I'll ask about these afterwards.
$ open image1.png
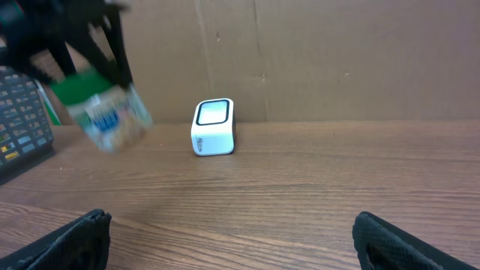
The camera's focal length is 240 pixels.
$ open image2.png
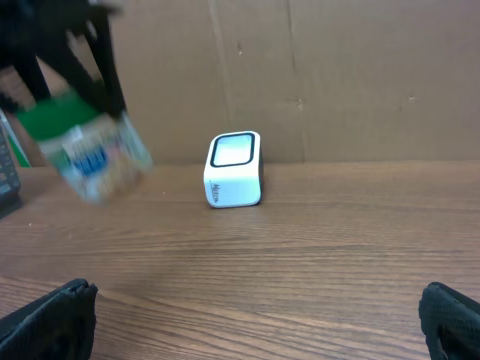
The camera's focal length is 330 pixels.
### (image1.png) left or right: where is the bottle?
left

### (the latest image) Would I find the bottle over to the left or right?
left

